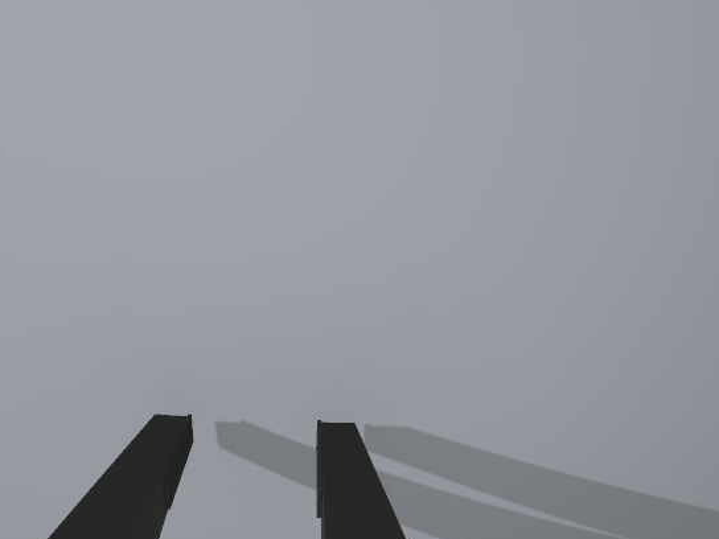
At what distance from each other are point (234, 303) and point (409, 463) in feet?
0.17

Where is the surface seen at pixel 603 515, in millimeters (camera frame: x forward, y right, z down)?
(129, 67, 66)

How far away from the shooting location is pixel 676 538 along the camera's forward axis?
0.449 ft

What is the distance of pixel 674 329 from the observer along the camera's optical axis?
0.371 feet

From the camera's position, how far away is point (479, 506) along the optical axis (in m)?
0.12

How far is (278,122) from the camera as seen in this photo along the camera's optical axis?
0.306ft

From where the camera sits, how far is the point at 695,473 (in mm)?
129

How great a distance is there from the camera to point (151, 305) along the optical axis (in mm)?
101

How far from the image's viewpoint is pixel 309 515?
4.73 inches

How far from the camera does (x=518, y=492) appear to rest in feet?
0.40

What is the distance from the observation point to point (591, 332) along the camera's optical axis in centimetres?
11.1

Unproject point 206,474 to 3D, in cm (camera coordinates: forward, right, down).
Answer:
(11.4, -3.4, 4.6)

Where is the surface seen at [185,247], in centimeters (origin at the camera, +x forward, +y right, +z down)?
(9.9, -3.2, -0.4)
